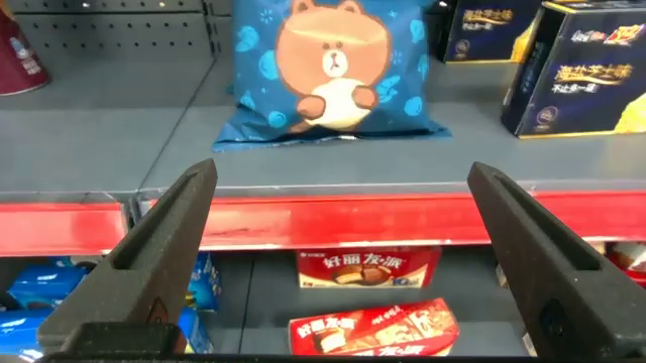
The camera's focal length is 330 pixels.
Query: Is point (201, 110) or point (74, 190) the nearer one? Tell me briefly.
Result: point (74, 190)
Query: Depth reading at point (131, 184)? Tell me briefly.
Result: Roughly 0.26 meters.
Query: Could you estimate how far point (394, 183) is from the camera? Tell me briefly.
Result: Roughly 0.26 meters from the viewpoint.
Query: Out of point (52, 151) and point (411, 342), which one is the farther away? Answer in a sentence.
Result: The farther one is point (411, 342).
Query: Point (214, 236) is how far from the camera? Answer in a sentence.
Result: I'd estimate 0.26 meters.
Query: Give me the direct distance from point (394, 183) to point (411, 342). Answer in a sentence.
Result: It comes to 0.33 meters.
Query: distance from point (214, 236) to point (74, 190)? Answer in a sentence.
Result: It's about 0.11 meters.
